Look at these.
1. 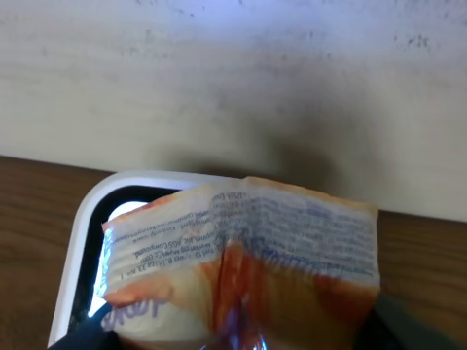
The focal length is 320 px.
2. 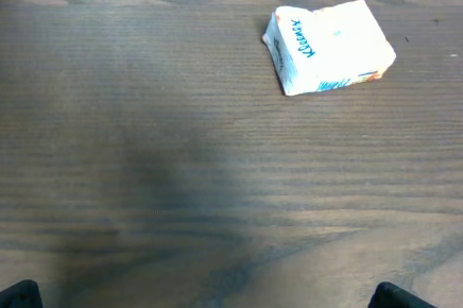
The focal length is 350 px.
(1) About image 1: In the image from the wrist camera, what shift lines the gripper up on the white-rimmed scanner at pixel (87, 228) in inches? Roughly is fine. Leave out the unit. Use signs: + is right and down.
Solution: -2, +0
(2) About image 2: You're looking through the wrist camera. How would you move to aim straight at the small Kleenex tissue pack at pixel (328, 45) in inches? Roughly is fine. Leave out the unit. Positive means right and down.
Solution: +3, -2
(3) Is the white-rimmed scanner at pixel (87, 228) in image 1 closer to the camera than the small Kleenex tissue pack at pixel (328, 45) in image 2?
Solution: yep
